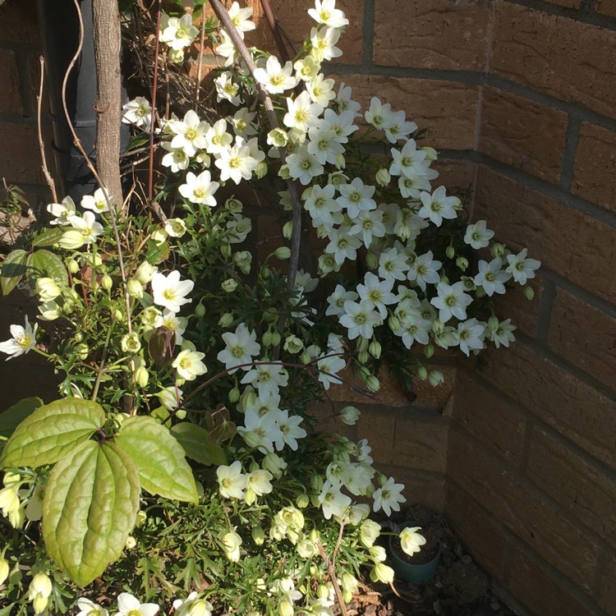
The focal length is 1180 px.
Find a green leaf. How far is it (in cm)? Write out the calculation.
Location: (90, 509)
Edges: (74, 581), (105, 442)
Apparent size = sqrt((105 - 74)**2 + (581 - 442)**2) = 142 px
Real size ~ 10.9 cm
Depth = focal length * real size / apparent size = 1180 * 10.9 / 142 = 90.6 cm
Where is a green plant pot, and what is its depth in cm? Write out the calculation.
Location: (411, 567)
Edges: (388, 541), (430, 579)
Apparent size = sqrt((430 - 388)**2 + (579 - 541)**2) = 57 px
Real size ~ 5.8 cm
Depth = focal length * real size / apparent size = 1180 * 5.8 / 57 = 120.1 cm
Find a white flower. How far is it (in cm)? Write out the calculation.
Location: (239, 347)
Edges: (227, 369), (253, 329)
Apparent size = sqrt((253 - 227)**2 + (369 - 329)**2) = 48 px
Real size ~ 4.1 cm
Depth = focal length * real size / apparent size = 1180 * 4.1 / 48 = 100.8 cm
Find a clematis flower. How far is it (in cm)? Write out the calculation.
Location: (171, 290)
Edges: (152, 279), (191, 301)
Apparent size = sqrt((191 - 152)**2 + (301 - 279)**2) = 45 px
Real size ~ 3.8 cm
Depth = focal length * real size / apparent size = 1180 * 3.8 / 45 = 99.6 cm
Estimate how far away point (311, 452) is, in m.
1.099
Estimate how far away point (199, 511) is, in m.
1.015
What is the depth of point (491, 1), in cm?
104.6
